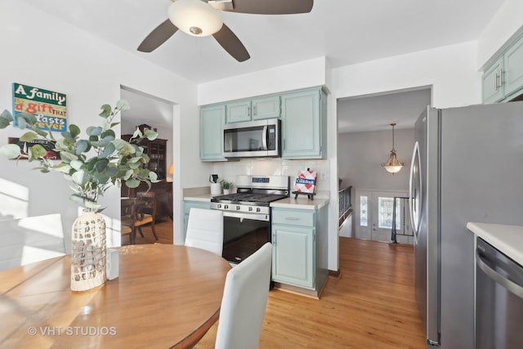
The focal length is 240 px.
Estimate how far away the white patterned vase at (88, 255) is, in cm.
98.5
